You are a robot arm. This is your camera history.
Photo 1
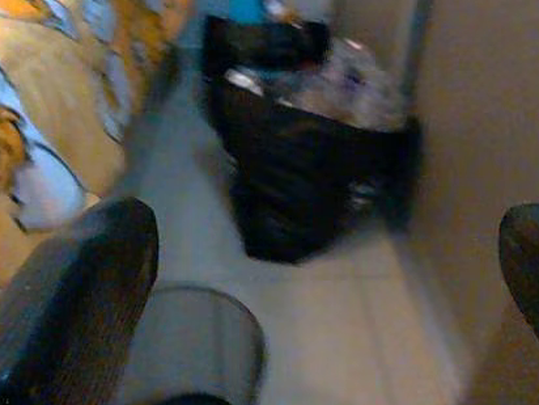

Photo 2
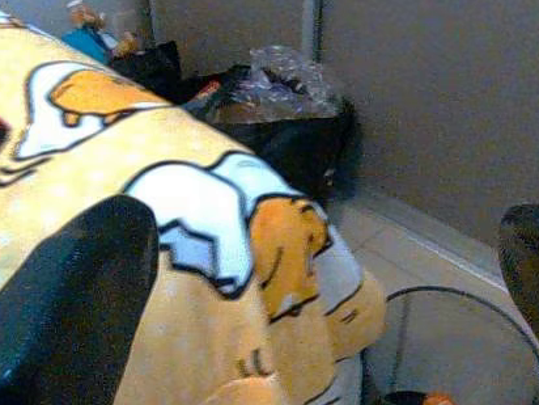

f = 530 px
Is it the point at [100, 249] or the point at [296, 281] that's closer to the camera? Looking at the point at [100, 249] and the point at [296, 281], the camera sits closer to the point at [100, 249].
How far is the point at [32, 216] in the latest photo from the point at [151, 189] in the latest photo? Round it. The distance separating the point at [32, 216] in the latest photo and the point at [151, 189] in the latest photo is roughly 3 inches.
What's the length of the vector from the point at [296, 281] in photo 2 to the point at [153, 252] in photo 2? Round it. The point at [296, 281] in photo 2 and the point at [153, 252] in photo 2 are 16 inches apart.
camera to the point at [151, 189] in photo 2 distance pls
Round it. The distance from the camera to the point at [151, 189] in photo 2 is 16 inches.
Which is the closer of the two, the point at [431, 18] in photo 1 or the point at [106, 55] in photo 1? For the point at [431, 18] in photo 1 versus the point at [106, 55] in photo 1, closer to the camera is the point at [106, 55] in photo 1.
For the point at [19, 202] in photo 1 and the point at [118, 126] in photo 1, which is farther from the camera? Of the point at [19, 202] in photo 1 and the point at [118, 126] in photo 1, the camera is farther from the point at [118, 126] in photo 1.
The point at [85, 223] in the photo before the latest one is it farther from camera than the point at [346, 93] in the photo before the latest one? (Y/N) N
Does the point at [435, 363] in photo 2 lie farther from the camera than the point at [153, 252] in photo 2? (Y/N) Y
